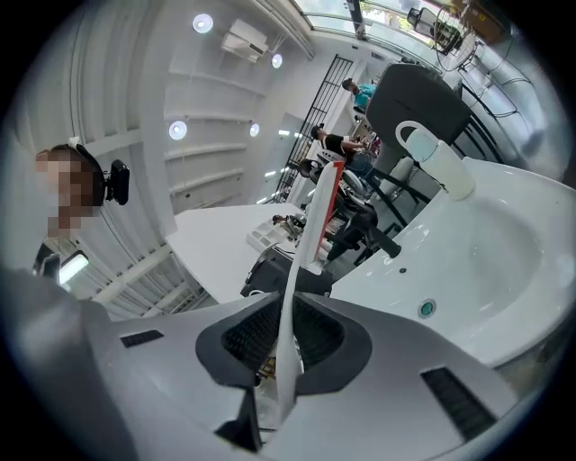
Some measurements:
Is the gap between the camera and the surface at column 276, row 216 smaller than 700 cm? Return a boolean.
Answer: true
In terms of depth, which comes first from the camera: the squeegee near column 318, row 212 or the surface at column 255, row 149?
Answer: the squeegee near column 318, row 212
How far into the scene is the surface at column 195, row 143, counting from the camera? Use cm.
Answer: 405.3 cm
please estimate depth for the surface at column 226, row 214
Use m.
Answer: 3.577 m
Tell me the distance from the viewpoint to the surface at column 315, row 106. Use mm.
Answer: 4422 mm
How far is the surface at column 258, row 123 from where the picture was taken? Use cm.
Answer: 547.6 cm
